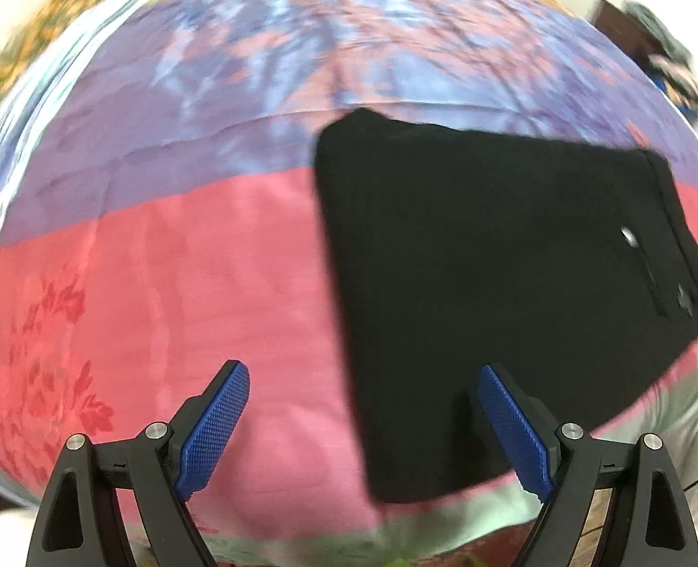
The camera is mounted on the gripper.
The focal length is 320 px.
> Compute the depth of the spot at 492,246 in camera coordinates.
18.6 centimeters
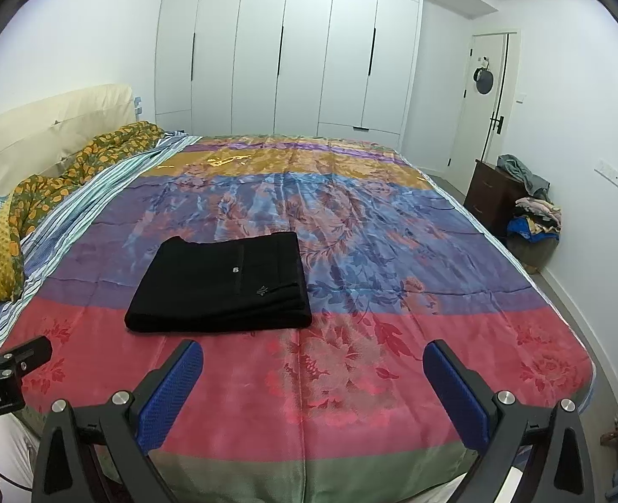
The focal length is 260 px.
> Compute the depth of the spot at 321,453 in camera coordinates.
22.3 centimeters
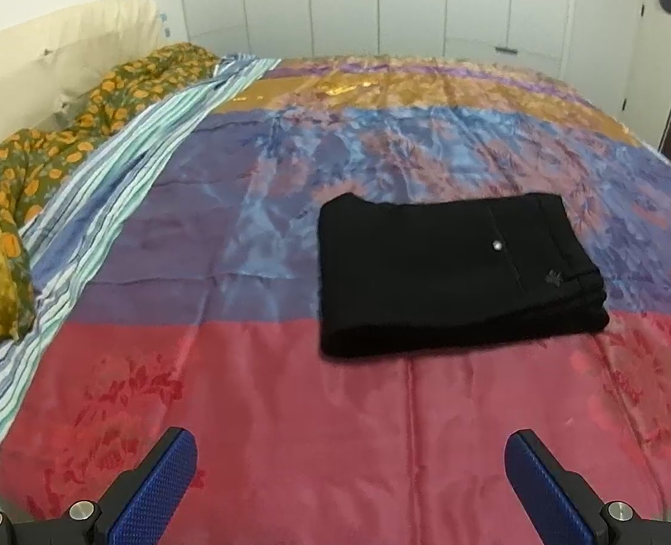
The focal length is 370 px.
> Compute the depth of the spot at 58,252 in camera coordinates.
50.3 centimeters
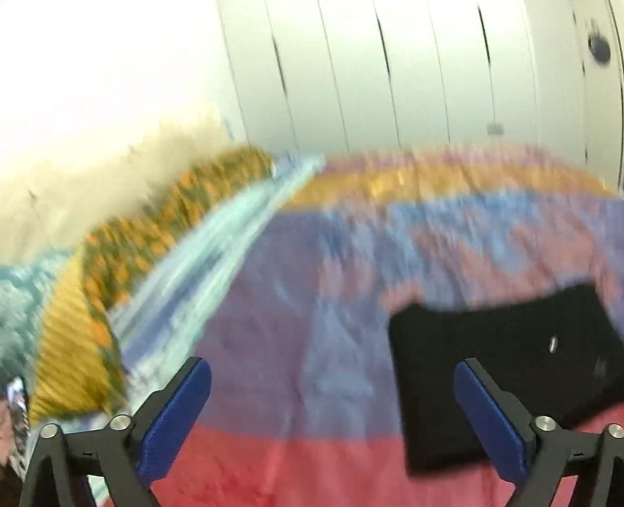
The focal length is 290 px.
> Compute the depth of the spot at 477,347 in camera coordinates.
31.0 centimeters
